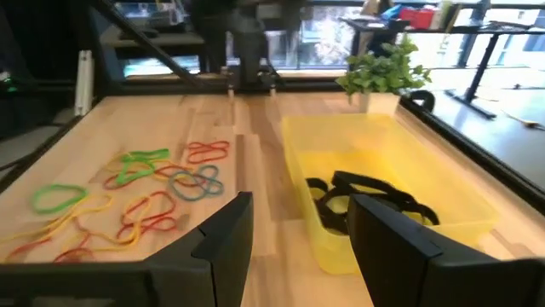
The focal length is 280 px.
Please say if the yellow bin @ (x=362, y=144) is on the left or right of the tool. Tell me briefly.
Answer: Easy: right.
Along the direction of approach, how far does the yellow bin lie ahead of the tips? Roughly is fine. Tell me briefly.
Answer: Roughly 37 cm.
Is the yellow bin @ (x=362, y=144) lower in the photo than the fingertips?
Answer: No.
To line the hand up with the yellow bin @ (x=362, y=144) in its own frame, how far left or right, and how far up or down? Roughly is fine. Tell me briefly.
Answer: Go 14 cm right and 10 cm down.
